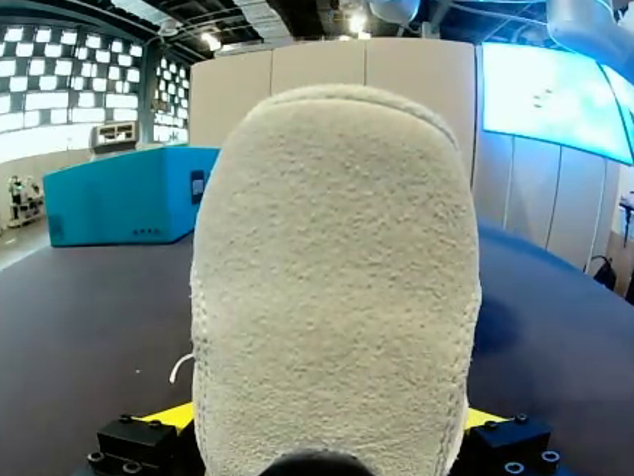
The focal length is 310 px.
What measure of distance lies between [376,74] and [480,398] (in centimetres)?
236.1

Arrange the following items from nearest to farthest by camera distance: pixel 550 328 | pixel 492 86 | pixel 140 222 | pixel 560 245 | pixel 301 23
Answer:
pixel 550 328, pixel 140 222, pixel 492 86, pixel 560 245, pixel 301 23

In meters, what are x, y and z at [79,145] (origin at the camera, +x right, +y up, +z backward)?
(-4.145, 1.829, -4.041)

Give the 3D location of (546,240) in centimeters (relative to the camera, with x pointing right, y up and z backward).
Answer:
(185.0, 6.2, -199.2)

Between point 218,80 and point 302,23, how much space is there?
383.2 cm

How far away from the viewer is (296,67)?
7.273 ft

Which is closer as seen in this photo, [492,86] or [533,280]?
[533,280]

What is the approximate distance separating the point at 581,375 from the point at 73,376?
34.1 cm

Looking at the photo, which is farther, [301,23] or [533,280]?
[301,23]

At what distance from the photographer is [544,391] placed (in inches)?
5.12

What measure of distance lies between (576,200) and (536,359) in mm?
2604

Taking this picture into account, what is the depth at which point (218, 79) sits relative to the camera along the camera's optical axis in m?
2.38

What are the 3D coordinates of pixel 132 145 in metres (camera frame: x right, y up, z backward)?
(-2.213, 1.205, -3.140)

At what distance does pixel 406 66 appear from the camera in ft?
6.44

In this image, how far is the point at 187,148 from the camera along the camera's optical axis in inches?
17.58

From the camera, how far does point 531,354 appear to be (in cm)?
16.7

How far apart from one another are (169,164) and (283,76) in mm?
2239

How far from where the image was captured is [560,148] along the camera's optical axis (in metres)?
1.79

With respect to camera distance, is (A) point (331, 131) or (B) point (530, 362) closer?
(A) point (331, 131)

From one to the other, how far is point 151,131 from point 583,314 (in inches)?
257.11

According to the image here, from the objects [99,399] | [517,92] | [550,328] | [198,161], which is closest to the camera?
[99,399]

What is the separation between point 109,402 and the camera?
0.12m

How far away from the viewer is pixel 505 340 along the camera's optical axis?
0.19 m
